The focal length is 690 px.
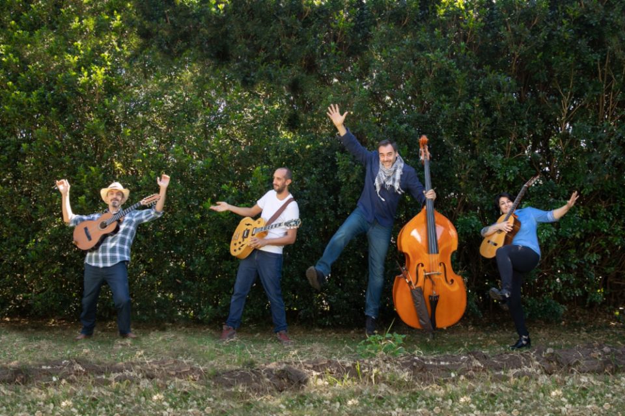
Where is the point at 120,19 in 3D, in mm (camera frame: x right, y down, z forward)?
(-2483, -2436, 8867)

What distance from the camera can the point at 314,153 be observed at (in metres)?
7.66

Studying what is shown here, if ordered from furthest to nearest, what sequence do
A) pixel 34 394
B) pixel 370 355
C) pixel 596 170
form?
pixel 596 170 > pixel 370 355 > pixel 34 394

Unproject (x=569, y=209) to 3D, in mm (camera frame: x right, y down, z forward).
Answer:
(2771, 21, 7395)

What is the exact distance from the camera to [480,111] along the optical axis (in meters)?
7.17

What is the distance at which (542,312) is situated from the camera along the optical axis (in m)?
7.54

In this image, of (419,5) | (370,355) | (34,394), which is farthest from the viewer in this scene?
(419,5)

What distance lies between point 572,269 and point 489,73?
241 centimetres

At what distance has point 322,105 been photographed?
316 inches

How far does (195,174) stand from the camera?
7.62 metres

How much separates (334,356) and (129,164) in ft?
11.3

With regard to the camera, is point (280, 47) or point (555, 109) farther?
point (280, 47)

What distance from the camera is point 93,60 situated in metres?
8.02

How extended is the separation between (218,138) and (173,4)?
294 cm

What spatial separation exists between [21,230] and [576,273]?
249 inches

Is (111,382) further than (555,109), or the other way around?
(555,109)

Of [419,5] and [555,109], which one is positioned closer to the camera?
[555,109]

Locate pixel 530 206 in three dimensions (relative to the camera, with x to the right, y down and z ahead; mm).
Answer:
(2268, -14, 7156)

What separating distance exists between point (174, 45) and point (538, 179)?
5193mm

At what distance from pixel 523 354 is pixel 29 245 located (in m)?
5.38

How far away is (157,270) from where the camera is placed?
25.6 ft

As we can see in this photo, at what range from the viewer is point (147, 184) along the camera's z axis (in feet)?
24.8

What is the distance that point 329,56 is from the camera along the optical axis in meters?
8.82
